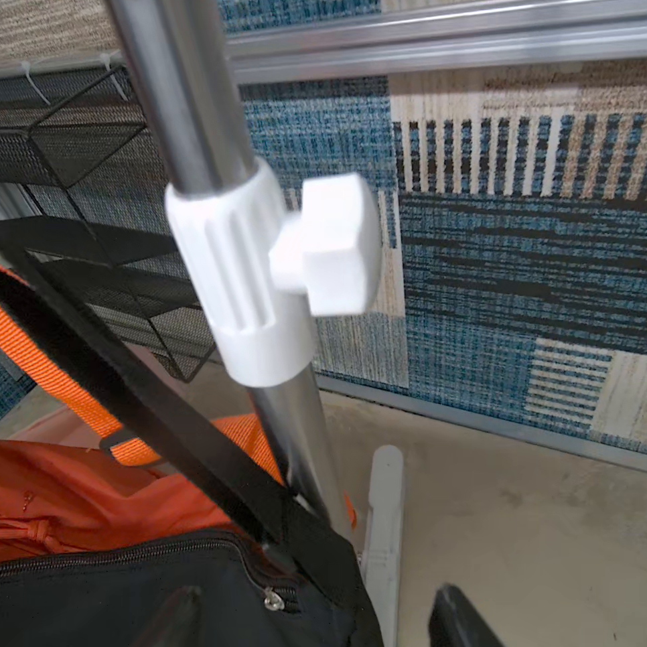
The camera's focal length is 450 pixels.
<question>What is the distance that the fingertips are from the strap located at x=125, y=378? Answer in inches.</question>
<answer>3.1 in from the fingertips.</answer>
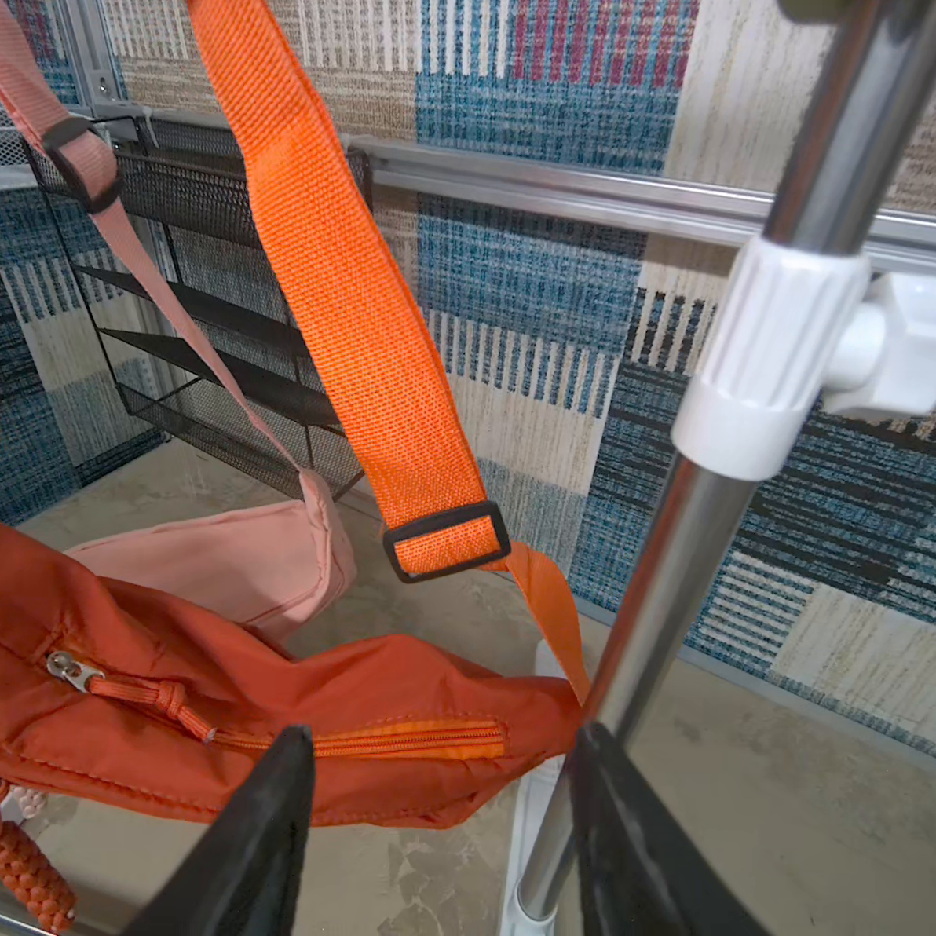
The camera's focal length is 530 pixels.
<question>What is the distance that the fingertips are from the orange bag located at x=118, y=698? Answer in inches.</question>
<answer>7.7 in from the fingertips.</answer>
